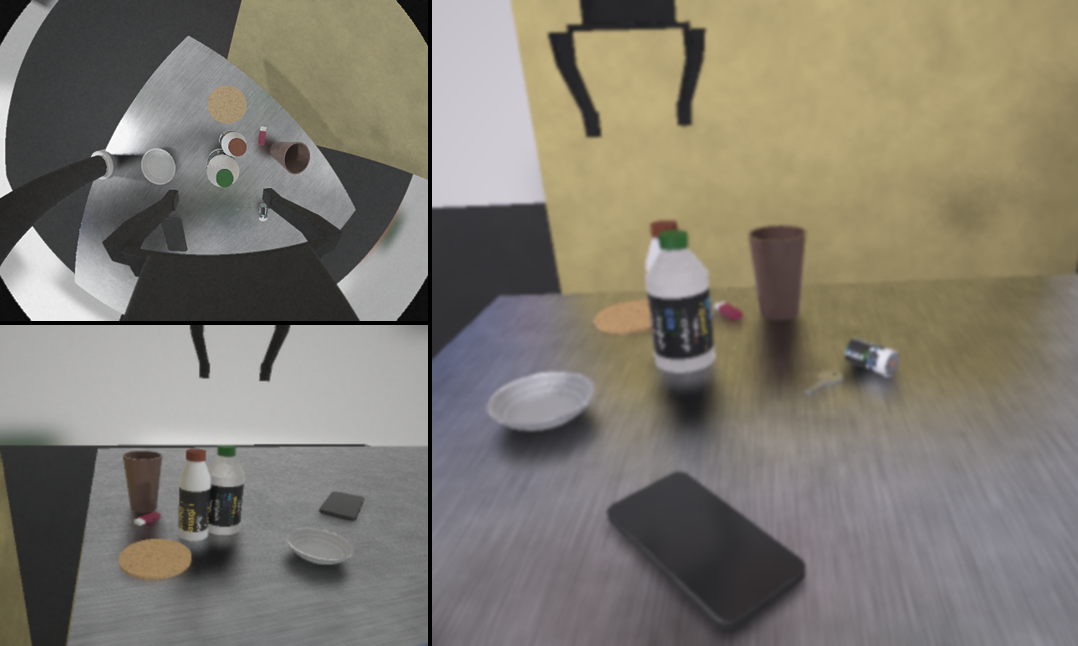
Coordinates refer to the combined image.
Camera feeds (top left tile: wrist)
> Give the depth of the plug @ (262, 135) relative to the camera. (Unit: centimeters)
The range from the camera to the plug @ (262, 135) is 36.8cm.
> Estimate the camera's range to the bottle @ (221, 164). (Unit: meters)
The estimated depth of the bottle @ (221, 164) from the camera is 0.274m.
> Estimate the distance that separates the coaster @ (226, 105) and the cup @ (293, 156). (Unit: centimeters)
distance from the coaster @ (226, 105) to the cup @ (293, 156) is roughly 21.1cm
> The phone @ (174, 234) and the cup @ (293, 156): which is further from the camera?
In terms of distance to the camera, between the phone @ (174, 234) and the cup @ (293, 156) the larger belongs to the phone.
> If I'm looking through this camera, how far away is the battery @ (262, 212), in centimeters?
Along the camera's viewing axis, the battery @ (262, 212) is 40.1cm out.
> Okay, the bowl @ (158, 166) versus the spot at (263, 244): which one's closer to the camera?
Out of the bowl @ (158, 166) and the spot at (263, 244), closest to the camera is the bowl @ (158, 166).
